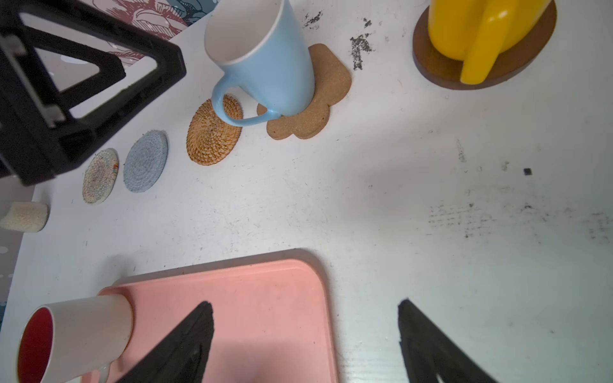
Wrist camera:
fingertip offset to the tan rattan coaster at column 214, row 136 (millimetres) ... left: 138, up: 10 and forward: 258
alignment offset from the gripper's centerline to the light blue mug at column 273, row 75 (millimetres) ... left: 30 and up: 87
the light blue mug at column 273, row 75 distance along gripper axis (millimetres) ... 155
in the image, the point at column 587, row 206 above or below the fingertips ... above
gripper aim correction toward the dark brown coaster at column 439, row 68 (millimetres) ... right: 129 and up: 93
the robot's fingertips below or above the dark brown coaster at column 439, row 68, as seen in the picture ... below
